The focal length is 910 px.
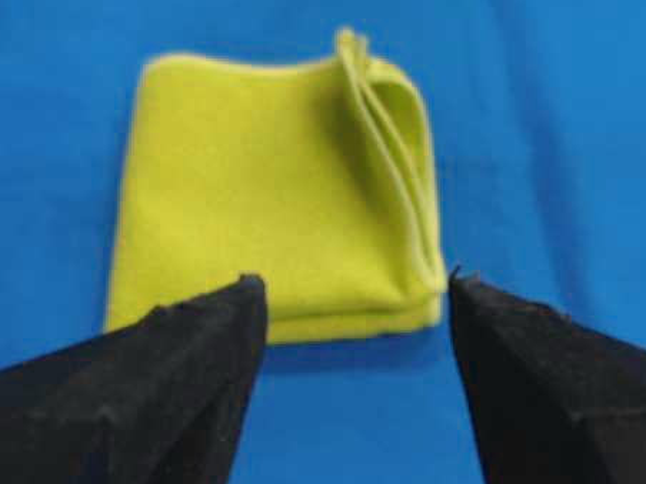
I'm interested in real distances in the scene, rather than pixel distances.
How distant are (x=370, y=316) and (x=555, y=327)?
235 mm

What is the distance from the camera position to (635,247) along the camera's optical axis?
0.365 meters

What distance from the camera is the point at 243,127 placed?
40.0 centimetres

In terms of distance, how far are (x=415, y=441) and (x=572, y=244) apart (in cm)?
10.6

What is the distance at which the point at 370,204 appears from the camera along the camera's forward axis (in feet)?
1.196

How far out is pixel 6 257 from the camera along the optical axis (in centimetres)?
40.2

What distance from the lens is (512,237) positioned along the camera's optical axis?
0.375m

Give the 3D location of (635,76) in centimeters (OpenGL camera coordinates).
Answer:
(14.3, 7.6, -41.5)

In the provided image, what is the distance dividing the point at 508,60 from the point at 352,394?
0.599 ft

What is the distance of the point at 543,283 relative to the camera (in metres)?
0.362

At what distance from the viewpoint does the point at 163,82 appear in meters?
0.407

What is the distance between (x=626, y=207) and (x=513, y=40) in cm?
10.8

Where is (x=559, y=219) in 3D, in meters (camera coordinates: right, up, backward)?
(0.099, 0.010, -0.377)

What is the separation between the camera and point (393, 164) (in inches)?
14.12

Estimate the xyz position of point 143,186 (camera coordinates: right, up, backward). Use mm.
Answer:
(-76, 23, -387)

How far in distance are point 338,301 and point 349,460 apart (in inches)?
2.34

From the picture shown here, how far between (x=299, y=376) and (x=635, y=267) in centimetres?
14.1

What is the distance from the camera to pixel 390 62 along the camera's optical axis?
439 millimetres
